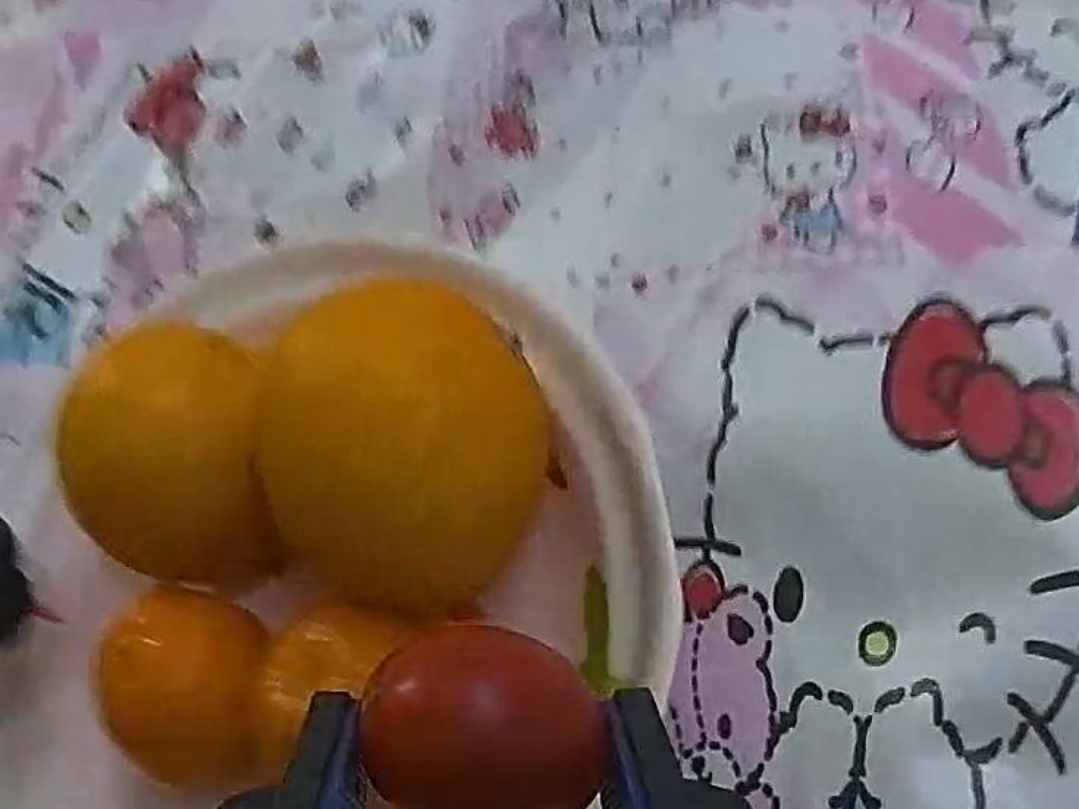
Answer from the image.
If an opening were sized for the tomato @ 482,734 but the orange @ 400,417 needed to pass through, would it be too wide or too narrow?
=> too narrow
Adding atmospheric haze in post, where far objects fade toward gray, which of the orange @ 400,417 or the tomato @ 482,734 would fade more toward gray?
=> the orange
